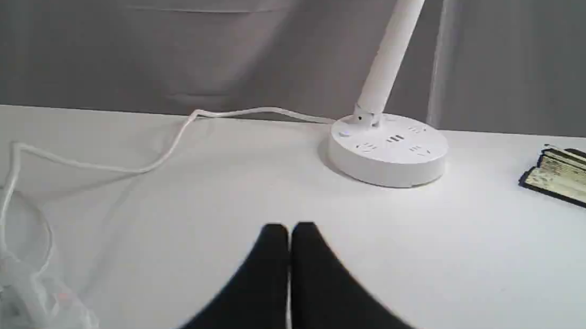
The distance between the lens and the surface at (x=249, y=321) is 7 cm.
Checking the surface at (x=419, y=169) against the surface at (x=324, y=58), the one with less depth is the surface at (x=419, y=169).
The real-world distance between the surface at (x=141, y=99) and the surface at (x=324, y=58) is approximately 59 cm.
